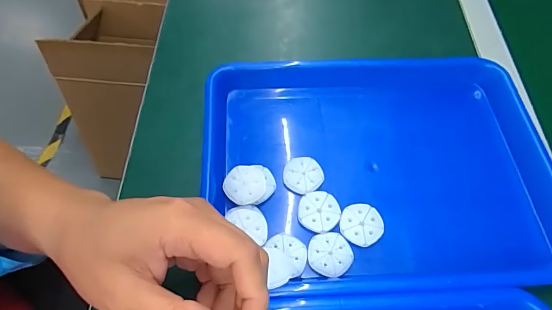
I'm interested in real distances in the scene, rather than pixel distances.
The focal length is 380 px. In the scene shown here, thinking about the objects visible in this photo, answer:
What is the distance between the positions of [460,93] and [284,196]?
23.2 centimetres

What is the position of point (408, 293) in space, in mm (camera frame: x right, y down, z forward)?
(103, 108, 293)

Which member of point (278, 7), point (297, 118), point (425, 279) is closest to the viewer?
point (425, 279)

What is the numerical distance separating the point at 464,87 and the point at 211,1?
34.4 cm

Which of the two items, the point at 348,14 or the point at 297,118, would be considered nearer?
the point at 297,118

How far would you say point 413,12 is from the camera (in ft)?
1.686

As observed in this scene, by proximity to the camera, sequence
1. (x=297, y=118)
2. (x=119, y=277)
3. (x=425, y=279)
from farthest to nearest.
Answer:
(x=297, y=118), (x=425, y=279), (x=119, y=277)

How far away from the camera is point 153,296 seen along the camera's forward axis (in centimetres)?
21.6

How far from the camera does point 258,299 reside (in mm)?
214

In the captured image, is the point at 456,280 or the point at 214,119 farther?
the point at 214,119

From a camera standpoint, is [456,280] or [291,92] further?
[291,92]

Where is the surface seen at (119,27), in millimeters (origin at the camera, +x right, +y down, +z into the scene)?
(-406, -330, 998)

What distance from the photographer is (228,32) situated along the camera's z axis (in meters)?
0.494

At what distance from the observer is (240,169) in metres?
0.355

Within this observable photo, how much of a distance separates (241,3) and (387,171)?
0.306 metres

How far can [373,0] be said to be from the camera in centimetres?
53.4

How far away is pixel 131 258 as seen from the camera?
0.225 metres

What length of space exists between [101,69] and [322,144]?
0.667m

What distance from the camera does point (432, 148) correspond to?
393 millimetres

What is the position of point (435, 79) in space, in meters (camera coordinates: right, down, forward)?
(0.176, -0.084, 0.419)

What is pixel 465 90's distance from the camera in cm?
42.1

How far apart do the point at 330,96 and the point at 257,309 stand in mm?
267

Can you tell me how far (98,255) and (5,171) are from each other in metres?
0.148
